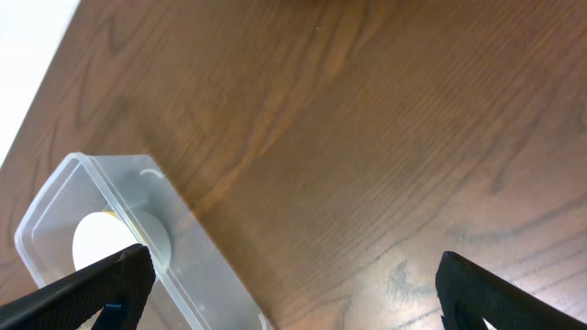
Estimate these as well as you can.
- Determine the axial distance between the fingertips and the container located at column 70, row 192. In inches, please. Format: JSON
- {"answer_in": 9.2}
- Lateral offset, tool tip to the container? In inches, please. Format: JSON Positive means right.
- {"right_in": -10.5}
